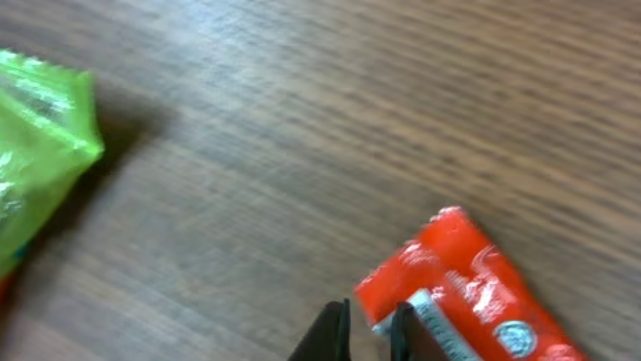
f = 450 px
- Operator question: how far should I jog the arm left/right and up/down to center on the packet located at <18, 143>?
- left: 92 mm, then up: 27 mm
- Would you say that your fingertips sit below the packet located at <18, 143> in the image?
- yes
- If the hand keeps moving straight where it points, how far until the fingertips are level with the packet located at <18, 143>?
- 34 mm
